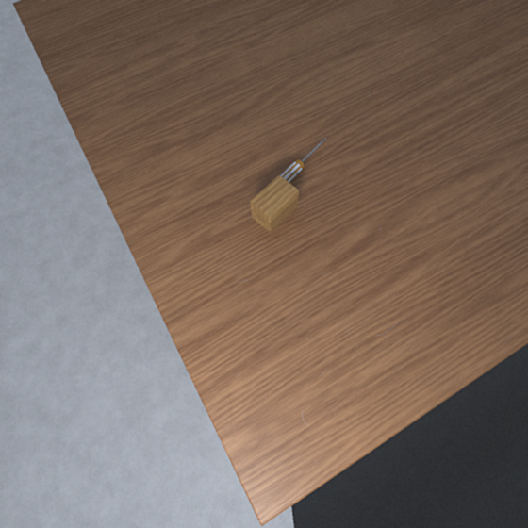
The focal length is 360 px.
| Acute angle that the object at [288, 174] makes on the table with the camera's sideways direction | 49° |
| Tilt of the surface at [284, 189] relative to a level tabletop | 0° |
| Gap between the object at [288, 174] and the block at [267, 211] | 0.007 m |
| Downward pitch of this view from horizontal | 67° |
